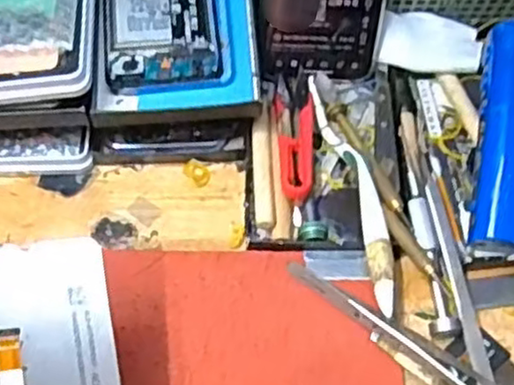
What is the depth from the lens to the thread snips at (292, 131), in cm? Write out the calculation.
Opposite edges: (291, 77), (303, 204)
Actual size across the view ≈ 7.9 cm
Size in the image = √((303 − 291)² + (204 − 77)²) = 128 px
Focal length ≈ 700 px
Depth = focal length × actual size / size in the image = 700 × 7.9 / 128 = 43.2 cm
